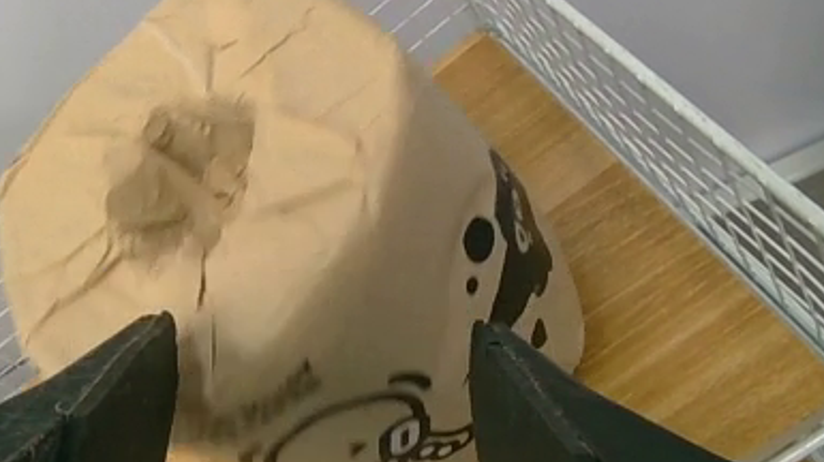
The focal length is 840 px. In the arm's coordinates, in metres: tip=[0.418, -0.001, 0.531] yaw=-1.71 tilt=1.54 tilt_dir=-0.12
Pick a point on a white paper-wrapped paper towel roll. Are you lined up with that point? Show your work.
White paper-wrapped paper towel roll: pixel (255, 174)
Going straight down, the gripper lands at: (317, 337)
Offset right in the image: about 0.005 m (measured in the arm's xy plane; from this camera angle, the point appears left of the landing spot)
Offset up in the image: about 0.017 m
Image right, in the arm's axes = (cos(yaw), sin(yaw)) = (cos(-1.71), sin(-1.71)) = (-0.139, -0.990)
Image up, in the arm's axes = (-sin(yaw), cos(yaw)) = (0.990, -0.139)
Move = offset right * image right + offset up * image up = 0.005 * (-0.139, -0.990) + 0.017 * (0.990, -0.139) = (0.016, -0.007) m
Target = tip + move = (0.418, -0.001) + (0.016, -0.007) = (0.434, -0.008) m
Length of the move = sqrt(0.016^2 + (-0.007)^2) = 0.017 m
Lined up (within 0.02 m)? 0.017 < 0.02, so yes
